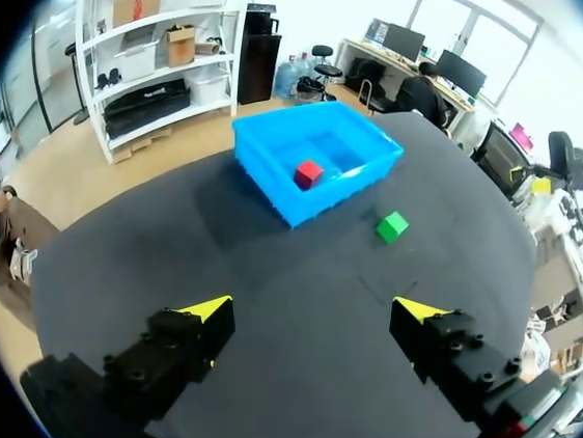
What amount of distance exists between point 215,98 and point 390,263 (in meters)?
1.734

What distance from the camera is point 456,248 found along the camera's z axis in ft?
1.005

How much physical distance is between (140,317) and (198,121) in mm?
1732

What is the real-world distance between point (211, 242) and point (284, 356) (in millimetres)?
156

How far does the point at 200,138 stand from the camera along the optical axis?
1433 mm

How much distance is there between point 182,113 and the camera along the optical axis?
136.6 cm

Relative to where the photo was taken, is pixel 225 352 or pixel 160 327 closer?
pixel 160 327

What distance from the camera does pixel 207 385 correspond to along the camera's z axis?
0.526ft

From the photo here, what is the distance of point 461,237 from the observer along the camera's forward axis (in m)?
0.324

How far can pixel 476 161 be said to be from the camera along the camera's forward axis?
1196 millimetres

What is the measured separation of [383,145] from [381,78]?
291.0 centimetres

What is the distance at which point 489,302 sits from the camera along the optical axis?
247 mm

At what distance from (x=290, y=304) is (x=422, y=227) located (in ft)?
0.827

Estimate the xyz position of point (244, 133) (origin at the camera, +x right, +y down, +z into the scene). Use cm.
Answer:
(-6.3, -11.2, 26.7)

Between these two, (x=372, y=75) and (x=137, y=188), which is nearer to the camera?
(x=137, y=188)

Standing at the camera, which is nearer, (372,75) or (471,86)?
(471,86)

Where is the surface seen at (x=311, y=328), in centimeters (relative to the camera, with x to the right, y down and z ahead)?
(2.0, 11.7, 21.3)

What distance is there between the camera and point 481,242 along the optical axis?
1.079 ft

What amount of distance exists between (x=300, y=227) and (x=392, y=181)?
215 mm

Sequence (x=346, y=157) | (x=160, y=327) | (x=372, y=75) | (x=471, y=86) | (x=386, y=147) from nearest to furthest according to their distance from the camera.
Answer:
(x=160, y=327), (x=386, y=147), (x=346, y=157), (x=471, y=86), (x=372, y=75)

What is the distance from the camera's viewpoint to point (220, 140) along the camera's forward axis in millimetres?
1446

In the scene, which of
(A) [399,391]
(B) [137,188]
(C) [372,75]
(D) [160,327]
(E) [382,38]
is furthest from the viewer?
(C) [372,75]

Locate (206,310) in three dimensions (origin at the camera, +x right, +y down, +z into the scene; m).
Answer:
(-0.039, 0.041, 0.087)
